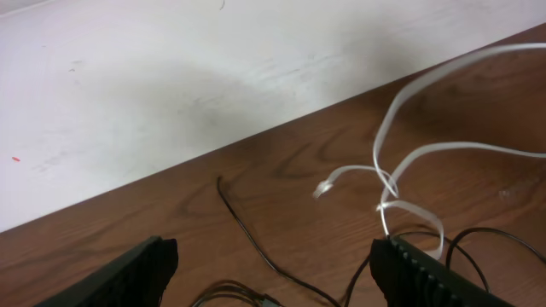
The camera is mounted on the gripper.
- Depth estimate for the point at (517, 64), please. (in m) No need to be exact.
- 0.63 m.
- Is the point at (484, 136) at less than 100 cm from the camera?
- Yes.
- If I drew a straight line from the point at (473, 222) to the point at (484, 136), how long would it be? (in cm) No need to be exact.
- 19 cm.
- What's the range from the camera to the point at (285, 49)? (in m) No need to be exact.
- 0.44 m.
